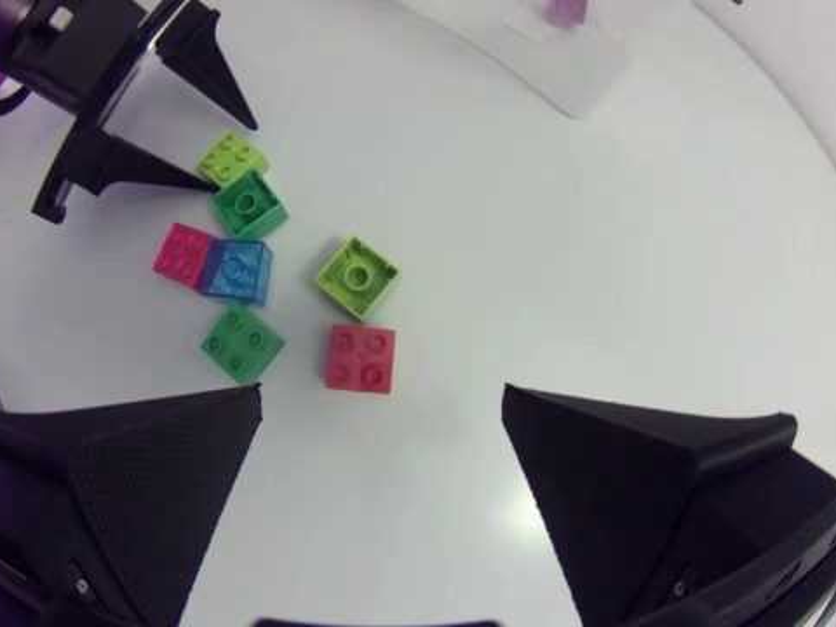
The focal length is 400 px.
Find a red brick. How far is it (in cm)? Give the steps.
Position in the image: (363, 356)
Opposite edges: (324, 355), (392, 362)
Apparent span = √((392 − 324)² + (362 − 355)²) = 68 px
Physical span ≈ 3.3 cm
Depth = focal length × physical span / apparent span = 400 × 3.3 / 68 = 19.4 cm
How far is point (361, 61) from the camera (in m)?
0.254
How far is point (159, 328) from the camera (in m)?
0.211
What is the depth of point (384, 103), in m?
0.245
